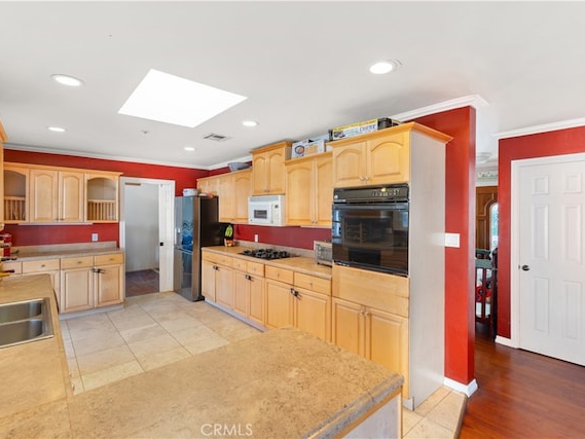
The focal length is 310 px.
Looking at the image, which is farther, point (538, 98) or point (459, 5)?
point (538, 98)

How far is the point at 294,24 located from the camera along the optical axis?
1.51 metres

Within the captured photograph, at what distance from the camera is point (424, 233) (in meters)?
2.36

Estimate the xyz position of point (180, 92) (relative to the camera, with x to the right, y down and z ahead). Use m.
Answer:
(-0.92, -1.05, 2.55)

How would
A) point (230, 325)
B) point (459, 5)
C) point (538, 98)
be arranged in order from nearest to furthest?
1. point (459, 5)
2. point (538, 98)
3. point (230, 325)

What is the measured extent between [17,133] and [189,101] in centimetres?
240

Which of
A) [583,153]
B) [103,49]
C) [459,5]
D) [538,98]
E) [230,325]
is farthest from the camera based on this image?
[230,325]

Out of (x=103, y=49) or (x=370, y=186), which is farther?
(x=370, y=186)

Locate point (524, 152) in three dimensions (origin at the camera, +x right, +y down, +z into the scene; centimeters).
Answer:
(252, -72, 335)

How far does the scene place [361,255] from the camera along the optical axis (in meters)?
2.55

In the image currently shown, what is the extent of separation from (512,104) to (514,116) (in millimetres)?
387

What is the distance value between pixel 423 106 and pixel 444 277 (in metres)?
1.44

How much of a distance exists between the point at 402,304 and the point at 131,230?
22.1 ft

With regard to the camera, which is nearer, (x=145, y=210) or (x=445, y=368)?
(x=445, y=368)

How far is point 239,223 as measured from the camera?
4912 millimetres

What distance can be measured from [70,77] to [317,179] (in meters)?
2.25

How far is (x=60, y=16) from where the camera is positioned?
147cm

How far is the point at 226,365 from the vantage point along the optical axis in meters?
1.07

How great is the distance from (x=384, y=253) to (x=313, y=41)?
5.04 feet

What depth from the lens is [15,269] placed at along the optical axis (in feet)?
12.5

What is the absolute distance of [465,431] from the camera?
2118 mm

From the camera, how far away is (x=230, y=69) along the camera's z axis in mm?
1984

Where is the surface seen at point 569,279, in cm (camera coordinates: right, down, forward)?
(277, 60, 309)
